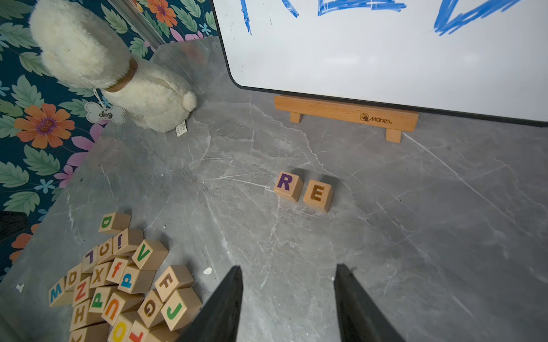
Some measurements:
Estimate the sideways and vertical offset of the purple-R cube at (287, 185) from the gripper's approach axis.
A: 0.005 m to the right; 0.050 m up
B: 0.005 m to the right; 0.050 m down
B

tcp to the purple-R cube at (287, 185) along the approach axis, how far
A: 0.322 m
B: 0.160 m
B

